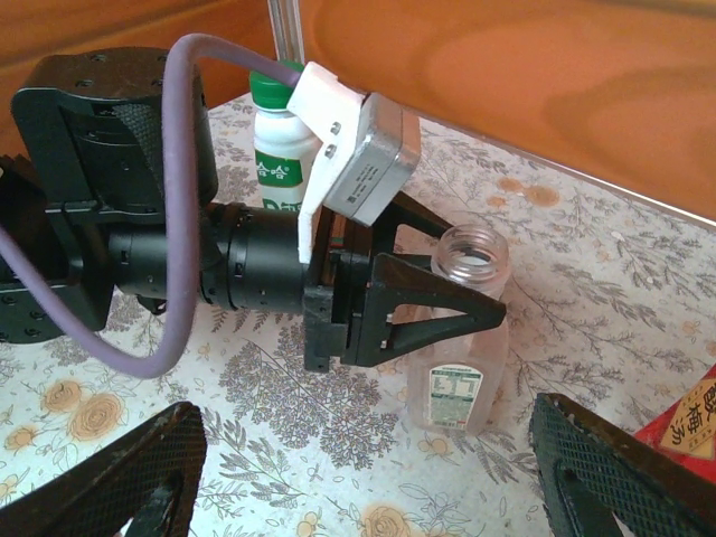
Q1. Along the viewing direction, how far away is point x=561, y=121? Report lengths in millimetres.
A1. 557 millimetres.

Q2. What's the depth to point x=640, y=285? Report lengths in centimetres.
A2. 41 centimetres.

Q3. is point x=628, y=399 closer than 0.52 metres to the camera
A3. Yes.

